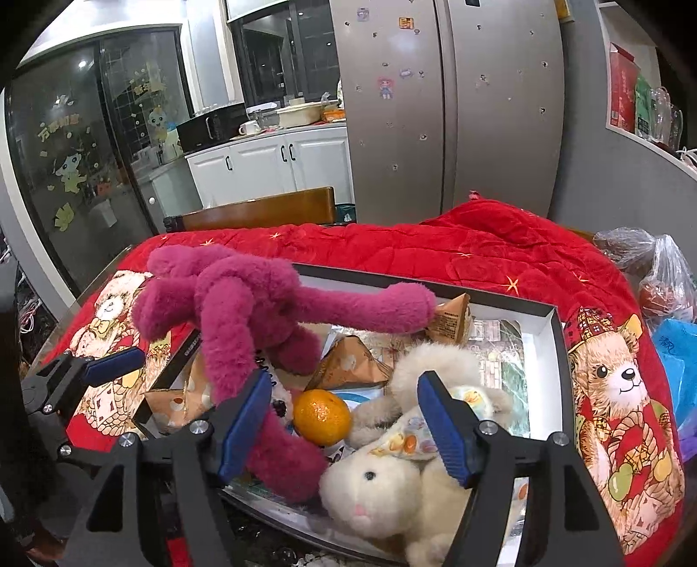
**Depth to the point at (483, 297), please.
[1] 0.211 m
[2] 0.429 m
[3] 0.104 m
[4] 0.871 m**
1

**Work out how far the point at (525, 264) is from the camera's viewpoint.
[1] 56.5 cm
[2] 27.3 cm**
2

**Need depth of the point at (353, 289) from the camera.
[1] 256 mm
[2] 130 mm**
1

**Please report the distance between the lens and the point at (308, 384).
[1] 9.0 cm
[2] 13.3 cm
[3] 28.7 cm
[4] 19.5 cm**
4

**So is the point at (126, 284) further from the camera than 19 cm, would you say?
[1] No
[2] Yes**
2

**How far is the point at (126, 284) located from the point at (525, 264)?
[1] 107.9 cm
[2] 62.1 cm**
2

